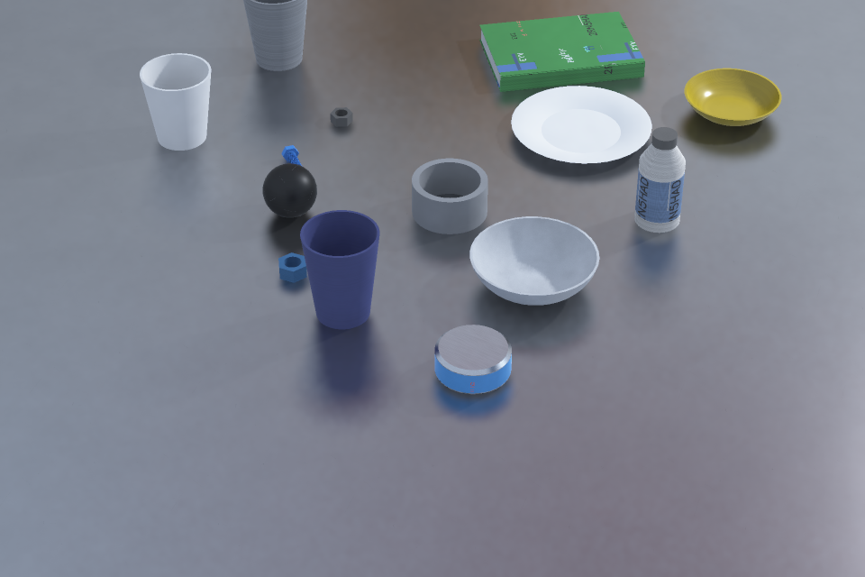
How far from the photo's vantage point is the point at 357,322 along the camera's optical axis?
2089mm

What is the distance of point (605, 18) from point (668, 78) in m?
0.146

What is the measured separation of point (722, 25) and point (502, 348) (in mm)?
825

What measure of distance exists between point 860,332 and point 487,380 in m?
0.441

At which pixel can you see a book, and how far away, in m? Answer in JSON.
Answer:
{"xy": [561, 51], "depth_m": 2.517}

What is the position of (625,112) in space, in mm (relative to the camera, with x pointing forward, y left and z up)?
(2423, -256, 233)

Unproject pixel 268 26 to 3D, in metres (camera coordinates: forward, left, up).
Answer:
(2.471, 0.221, 0.353)

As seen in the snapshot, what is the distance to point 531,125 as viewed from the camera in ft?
7.874

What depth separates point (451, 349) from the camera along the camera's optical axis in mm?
2009

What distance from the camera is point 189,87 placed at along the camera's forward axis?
7.842 ft

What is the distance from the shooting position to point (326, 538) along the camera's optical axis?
183.4 centimetres

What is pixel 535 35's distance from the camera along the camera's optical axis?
8.369 ft

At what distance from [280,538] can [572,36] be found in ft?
3.267

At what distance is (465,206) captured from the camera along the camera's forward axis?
2211 millimetres

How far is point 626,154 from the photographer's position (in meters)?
2.338

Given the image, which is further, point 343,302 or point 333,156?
point 333,156

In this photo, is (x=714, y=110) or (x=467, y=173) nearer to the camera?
(x=467, y=173)
